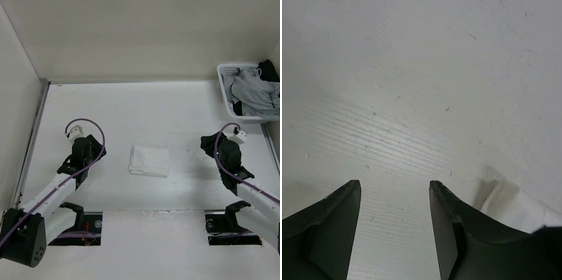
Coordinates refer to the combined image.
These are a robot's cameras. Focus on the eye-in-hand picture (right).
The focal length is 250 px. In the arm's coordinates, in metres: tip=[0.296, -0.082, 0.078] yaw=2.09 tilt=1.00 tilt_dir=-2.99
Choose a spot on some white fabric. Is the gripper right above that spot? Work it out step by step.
White fabric: pixel (509, 203)
Going straight down, the gripper lands at: (356, 180)
Error right in the image ≈ 0.160 m
Error up in the image ≈ -0.029 m
Image right, in the arm's axes = (cos(yaw), sin(yaw)) = (cos(2.09), sin(2.09)) = (-0.496, 0.868)
Image up, in the arm's axes = (-sin(yaw), cos(yaw)) = (-0.868, -0.496)
Move = error right * image right + error up * image up = 0.160 * (-0.496, 0.868) + (-0.029) * (-0.868, -0.496) = (-0.054, 0.153) m
Goal = tip + move = (0.296, -0.082) + (-0.054, 0.153) = (0.242, 0.071) m
Distance to move = sqrt((-0.054)^2 + 0.153^2) = 0.162 m
Lined up (within 0.02 m)? 0.162 >= 0.02, so no
